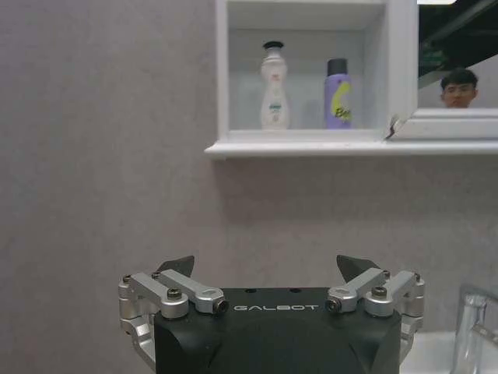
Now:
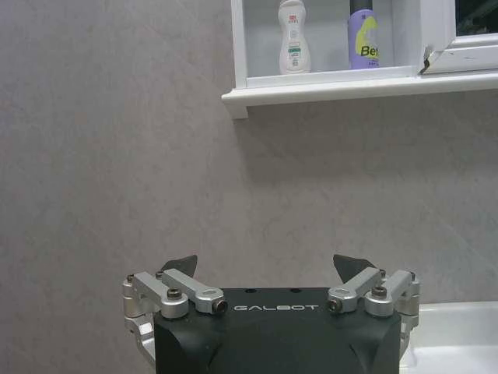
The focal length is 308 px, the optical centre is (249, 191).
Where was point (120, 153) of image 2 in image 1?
[96, 188]
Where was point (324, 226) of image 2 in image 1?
[294, 265]
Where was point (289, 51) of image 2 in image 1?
[270, 107]
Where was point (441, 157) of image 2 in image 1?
[400, 205]
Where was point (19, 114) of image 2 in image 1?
out of view
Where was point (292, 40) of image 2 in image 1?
[274, 97]
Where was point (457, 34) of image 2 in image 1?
[418, 107]
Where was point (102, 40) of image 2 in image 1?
[81, 73]
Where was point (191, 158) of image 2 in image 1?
[168, 196]
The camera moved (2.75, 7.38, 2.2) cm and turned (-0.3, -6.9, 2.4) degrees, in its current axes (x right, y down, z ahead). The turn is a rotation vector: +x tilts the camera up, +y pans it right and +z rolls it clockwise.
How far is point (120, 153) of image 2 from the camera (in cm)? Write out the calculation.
In image 1: (96, 188)
Lens distortion: small
Corrected for the turn = (96, 188) rotated by (0.3, 6.9, -2.4) degrees = (140, 192)
Shift in y = 192 - 153 = 39 px
Pixels from centre = 192 - 191 = 1 px
Depth = (focal length * move down - pixels from centre * move ahead) / shift = (308 * 7.38 - 1 * 2.2) / 39 = (2273.04 - 2.2) / 39 = 2270.84 / 39 = 58.2 cm
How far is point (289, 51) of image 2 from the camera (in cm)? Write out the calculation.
In image 1: (270, 107)
Lens distortion: small
Corrected for the turn = (270, 107) rotated by (0.3, 6.9, -2.4) degrees = (304, 102)
Shift in y = 102 - 51 = 51 px
Pixels from centre = 102 - 191 = -89 px
Depth = (focal length * move down - pixels from centre * move ahead) / shift = (308 * 7.38 - (-89) * 2.2) / 51 = (2273.04 - (-195.8)) / 51 = 2468.84 / 51 = 48.4 cm
